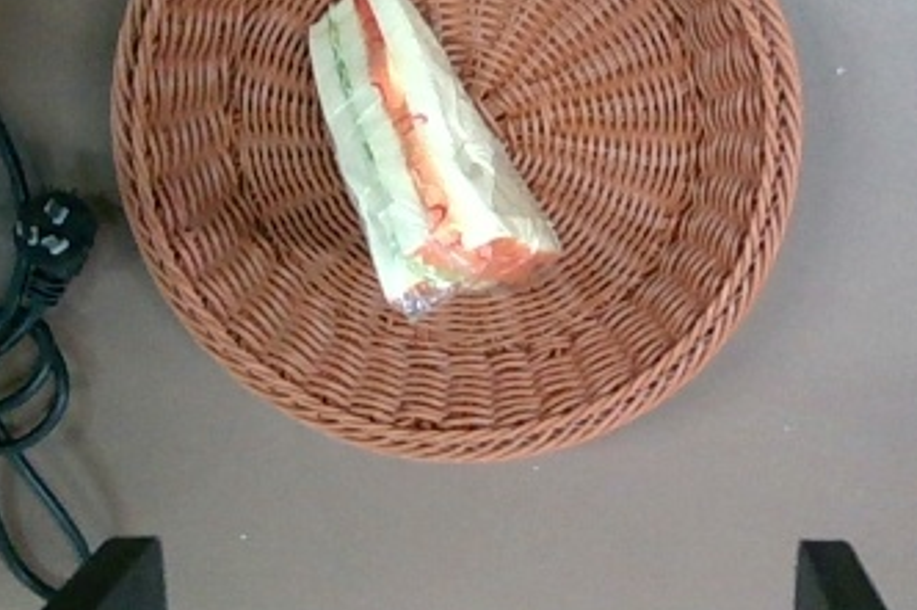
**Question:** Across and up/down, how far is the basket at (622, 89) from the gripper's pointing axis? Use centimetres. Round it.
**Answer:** It's 4 cm right and 5 cm up.

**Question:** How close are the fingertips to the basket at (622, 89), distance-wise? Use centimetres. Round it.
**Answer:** Distance is 35 cm.

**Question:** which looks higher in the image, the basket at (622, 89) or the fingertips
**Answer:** In the image, the basket at (622, 89) appears higher than the fingertips.

